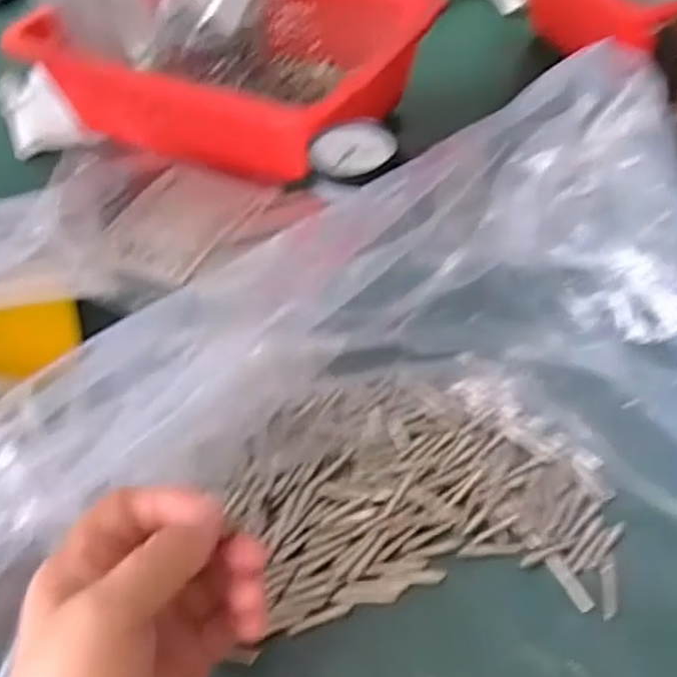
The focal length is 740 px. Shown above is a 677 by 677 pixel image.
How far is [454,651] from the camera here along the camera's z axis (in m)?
0.331

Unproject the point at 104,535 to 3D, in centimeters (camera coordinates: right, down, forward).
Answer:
(-9.2, 7.7, 29.0)

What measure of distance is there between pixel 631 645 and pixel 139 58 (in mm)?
591

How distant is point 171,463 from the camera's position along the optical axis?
0.395 m

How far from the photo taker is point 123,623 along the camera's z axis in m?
0.253

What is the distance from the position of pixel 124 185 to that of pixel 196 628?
355 mm

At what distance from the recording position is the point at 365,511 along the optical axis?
37.6 centimetres

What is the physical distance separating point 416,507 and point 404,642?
0.066 metres

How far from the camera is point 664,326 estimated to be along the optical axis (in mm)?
307

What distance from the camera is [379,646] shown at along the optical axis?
0.335 metres

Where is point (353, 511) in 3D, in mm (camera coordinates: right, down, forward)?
(7, 88, 377)

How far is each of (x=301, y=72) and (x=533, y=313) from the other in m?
0.381

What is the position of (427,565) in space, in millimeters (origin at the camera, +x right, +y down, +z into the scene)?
(43, 110, 357)

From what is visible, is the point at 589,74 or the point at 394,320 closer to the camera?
the point at 589,74

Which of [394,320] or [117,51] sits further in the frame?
[117,51]

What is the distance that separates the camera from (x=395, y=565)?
35.7 centimetres

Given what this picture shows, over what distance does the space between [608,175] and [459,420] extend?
5.89 inches

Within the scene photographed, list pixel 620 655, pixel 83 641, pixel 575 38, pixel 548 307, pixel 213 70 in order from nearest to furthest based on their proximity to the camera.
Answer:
1. pixel 83 641
2. pixel 620 655
3. pixel 548 307
4. pixel 213 70
5. pixel 575 38

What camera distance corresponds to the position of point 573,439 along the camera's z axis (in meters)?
0.398

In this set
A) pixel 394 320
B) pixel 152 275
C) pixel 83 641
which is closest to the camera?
pixel 83 641

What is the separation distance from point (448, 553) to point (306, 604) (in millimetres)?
72

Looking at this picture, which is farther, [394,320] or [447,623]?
[394,320]

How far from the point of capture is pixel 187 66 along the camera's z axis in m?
0.599
